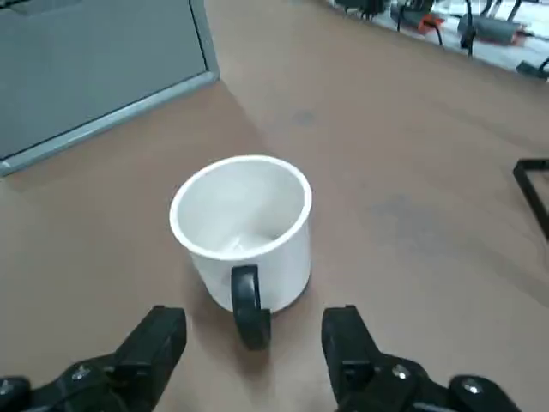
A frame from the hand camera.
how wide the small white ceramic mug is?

Edge to edge, the small white ceramic mug spans 8.3 cm.

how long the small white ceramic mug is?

Taking its longest dimension, the small white ceramic mug measures about 11.8 cm.

